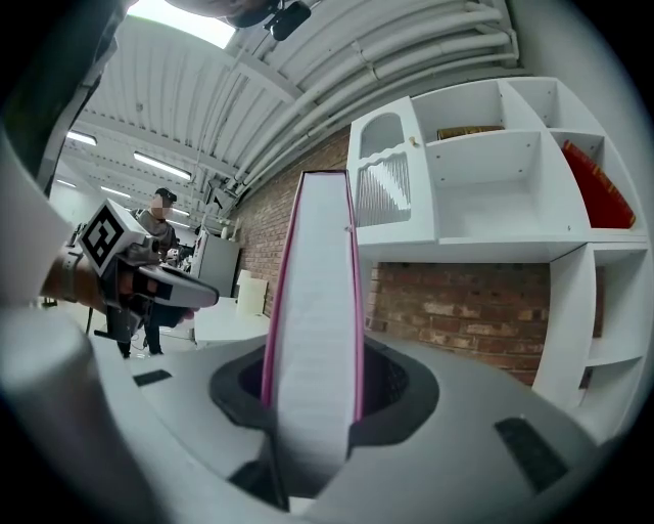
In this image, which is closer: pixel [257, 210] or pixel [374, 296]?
Pixel [374, 296].

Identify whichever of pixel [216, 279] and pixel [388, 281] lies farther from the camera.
Pixel [216, 279].

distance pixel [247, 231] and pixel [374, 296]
7.1 ft.

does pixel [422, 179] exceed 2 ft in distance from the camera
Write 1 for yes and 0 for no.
0

